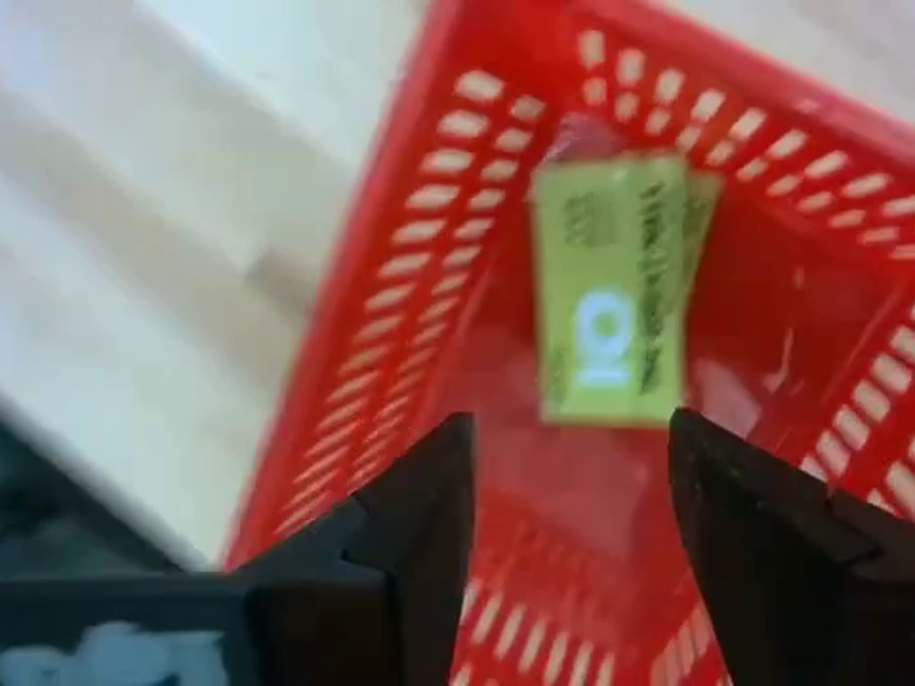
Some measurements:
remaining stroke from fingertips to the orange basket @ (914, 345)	1.0 inches
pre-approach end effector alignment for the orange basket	Right by 2.8 inches; up by 0.4 inches
